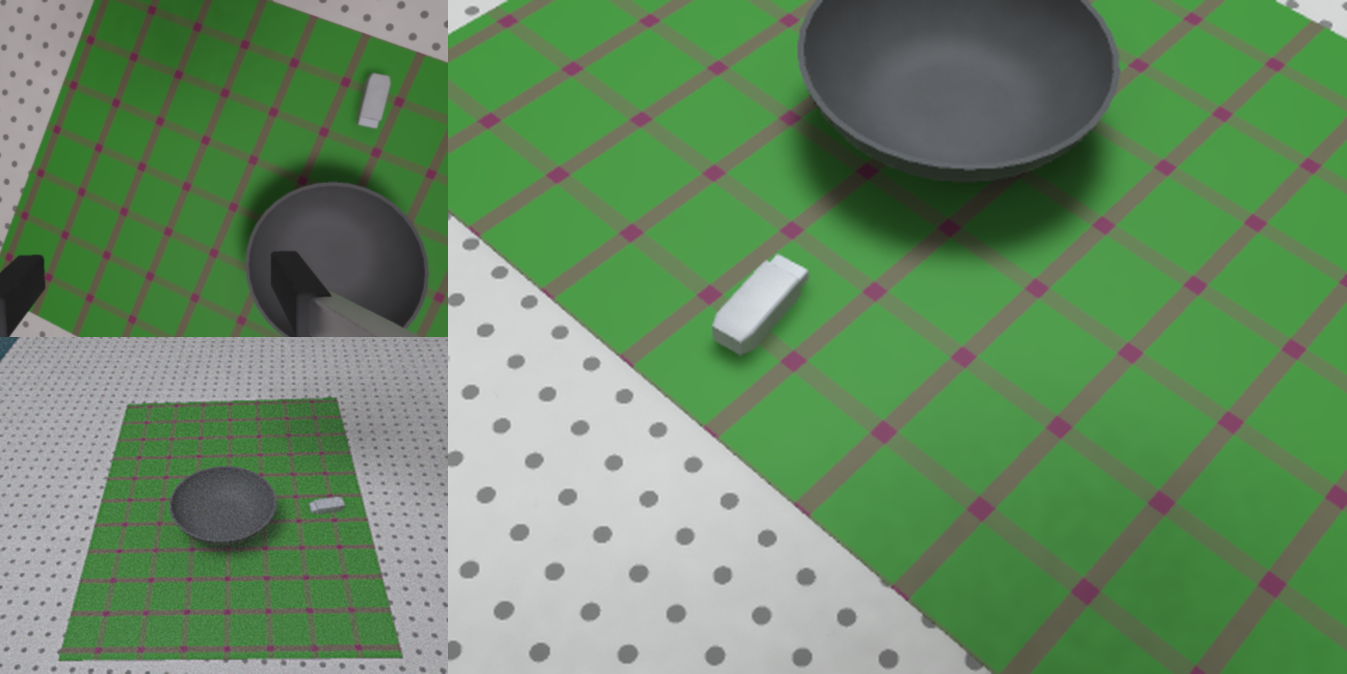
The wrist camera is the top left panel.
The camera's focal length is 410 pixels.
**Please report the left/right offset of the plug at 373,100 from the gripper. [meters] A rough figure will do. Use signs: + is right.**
0.18

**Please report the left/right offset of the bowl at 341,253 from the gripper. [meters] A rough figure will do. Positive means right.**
0.16

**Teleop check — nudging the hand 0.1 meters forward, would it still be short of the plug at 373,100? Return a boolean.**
True

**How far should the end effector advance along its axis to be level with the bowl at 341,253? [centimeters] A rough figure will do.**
22

